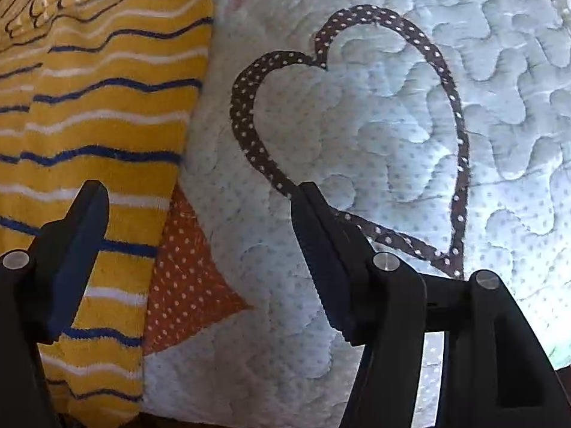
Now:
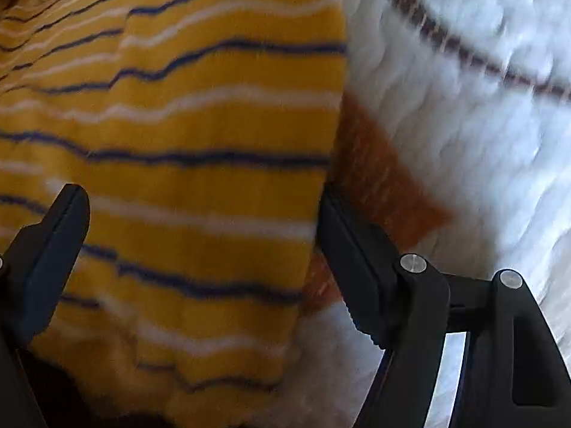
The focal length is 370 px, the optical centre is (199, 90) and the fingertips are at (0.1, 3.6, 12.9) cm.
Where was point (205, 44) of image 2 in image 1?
[82, 145]
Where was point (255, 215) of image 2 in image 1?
[108, 285]
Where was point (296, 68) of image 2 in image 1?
[142, 175]
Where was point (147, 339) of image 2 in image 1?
[45, 360]
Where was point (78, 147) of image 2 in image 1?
out of view
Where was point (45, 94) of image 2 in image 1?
out of view
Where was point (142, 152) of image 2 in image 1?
[34, 225]
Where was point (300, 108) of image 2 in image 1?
[139, 207]
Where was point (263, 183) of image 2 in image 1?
[114, 262]
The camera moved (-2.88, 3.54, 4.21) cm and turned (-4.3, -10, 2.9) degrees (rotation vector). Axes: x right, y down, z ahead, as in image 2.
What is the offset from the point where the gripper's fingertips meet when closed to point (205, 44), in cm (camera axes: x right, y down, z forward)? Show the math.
Match in image 1: (82, 145)
Lens distortion: small
Corrected for the turn = (82, 145) rotated by (4.3, 10, -2.9) degrees = (153, 119)
Parallax in y = 119 - 44 = 75 px
Pixels from centre = 119 - 90 = 29 px
Depth = (focal length * move down - pixels from centre * move ahead) / parallax = (370 * 3.54 - 29 * 4.21) / 75 = (1309.8 - 122.09) / 75 = 1187.71 / 75 = 15.8 cm
Right of the camera = (x - centre x) * depth / focal length = (205 - 199) * 15.8 / 370 = 0.3 cm
Down from the camera = (y - centre y) * depth / focal length = (44 - 90) * 15.8 / 370 = -2.0 cm
Offset = (right, down, depth) - fingertips = (0.3, -2.0, 15.8) - (0.1, 3.6, 12.9) = (0.2, -5.6, 2.9) cm
Between the fingers? no
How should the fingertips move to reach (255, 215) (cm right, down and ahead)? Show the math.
Match in image 1: (108, 285)
Lens distortion: too large to triangulate
Estimated depth ~ 11.1 cm
Right of the camera ~ 1.8 cm
Down from the camera ~ 3.9 cm
Offset = (right, down, depth) - fingertips = (1.8, 3.9, 11.1) - (0.1, 3.6, 12.9) = (1.7, 0.3, -1.8) cm
Between the fingers? yes
